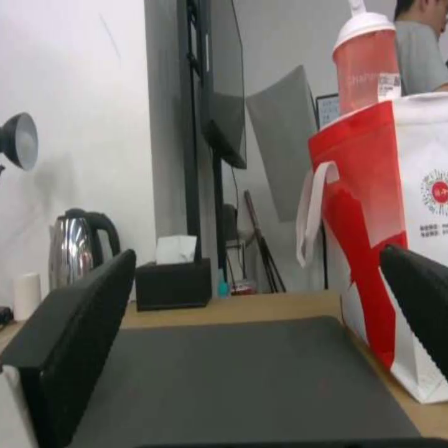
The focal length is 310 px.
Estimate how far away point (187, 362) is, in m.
0.52
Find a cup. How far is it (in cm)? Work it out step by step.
Location: (368, 62)
Edge pixels: (332, 58), (396, 53)
Size in pixels = √((396 − 332)² + (58 − 53)²) = 64 px
True size ≈ 8.7 cm
Distance from the camera = focal length × true size ÷ size in pixels = 310 × 8.7 ÷ 64 = 42.1 cm
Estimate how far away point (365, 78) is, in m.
0.43
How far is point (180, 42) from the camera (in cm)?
105.2
